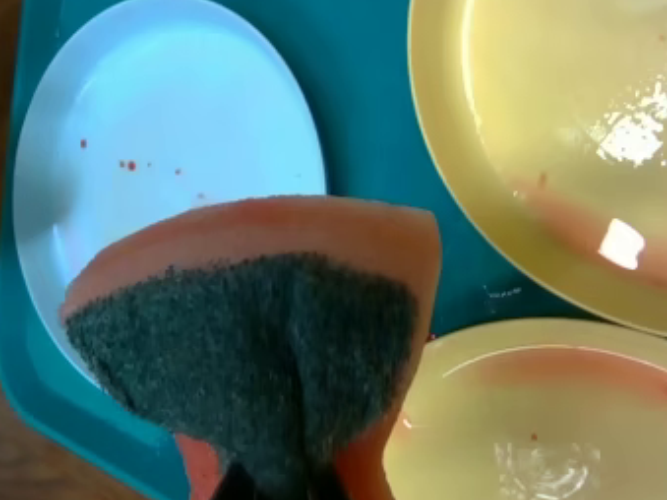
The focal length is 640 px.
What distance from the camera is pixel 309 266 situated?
8.5 centimetres

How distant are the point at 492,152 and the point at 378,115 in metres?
0.051

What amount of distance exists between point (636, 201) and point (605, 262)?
0.022 m

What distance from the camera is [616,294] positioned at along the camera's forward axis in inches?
8.14

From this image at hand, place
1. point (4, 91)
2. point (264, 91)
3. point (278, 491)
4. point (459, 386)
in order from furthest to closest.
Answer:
point (4, 91) > point (264, 91) > point (459, 386) > point (278, 491)

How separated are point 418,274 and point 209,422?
0.036 meters

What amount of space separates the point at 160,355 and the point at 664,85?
0.606ft

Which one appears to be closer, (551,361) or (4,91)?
(551,361)

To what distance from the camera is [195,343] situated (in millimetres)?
85

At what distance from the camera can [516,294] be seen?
23.5 centimetres

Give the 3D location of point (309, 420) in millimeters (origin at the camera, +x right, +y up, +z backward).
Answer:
(-3, -22, -82)

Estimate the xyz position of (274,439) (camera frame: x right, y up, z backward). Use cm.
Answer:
(-0.8, -2.4, -8.1)

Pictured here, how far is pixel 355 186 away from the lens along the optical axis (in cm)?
26.0

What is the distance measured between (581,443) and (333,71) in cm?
16.7

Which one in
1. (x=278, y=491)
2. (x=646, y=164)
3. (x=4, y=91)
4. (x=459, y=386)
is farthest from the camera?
(x=4, y=91)

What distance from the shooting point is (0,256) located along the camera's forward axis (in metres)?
0.345

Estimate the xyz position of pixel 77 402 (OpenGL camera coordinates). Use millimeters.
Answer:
(-142, -85, -342)

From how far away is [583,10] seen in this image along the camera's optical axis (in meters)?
0.213

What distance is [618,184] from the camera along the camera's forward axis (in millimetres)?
214

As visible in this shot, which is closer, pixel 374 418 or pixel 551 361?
pixel 374 418

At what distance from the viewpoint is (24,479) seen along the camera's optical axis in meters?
0.371

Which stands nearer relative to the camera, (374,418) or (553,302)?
(374,418)

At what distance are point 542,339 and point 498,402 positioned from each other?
3.0cm
